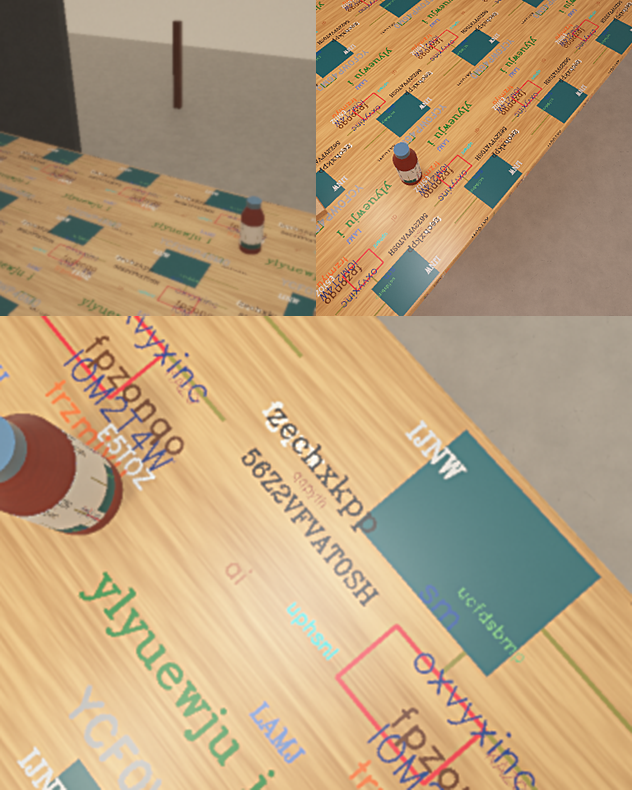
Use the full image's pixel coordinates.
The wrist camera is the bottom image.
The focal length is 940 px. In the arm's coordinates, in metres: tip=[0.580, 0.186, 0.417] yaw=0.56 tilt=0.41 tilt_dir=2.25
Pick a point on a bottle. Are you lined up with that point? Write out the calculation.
Bottle: pixel (37, 471)
Where the gripper would land: (389, 686)
Offset right in the image: about -0.159 m
Offset up in the image: about 0.098 m
Image right, in the arm's axes = (cos(yaw), sin(yaw)) = (cos(0.56), sin(0.56)) = (0.847, 0.531)
Image up, in the arm's axes = (-sin(yaw), cos(yaw)) = (-0.531, 0.847)
Move = offset right * image right + offset up * image up = -0.159 * (0.847, 0.531) + 0.098 * (-0.531, 0.847) = (-0.187, -0.001) m
Target = tip + move = (0.580, 0.186) + (-0.187, -0.001) = (0.393, 0.185) m
Length of the move = sqrt((-0.187)^2 + (-0.001)^2) = 0.187 m
Lined up (within 0.02 m)? 0.187 >= 0.02, so no
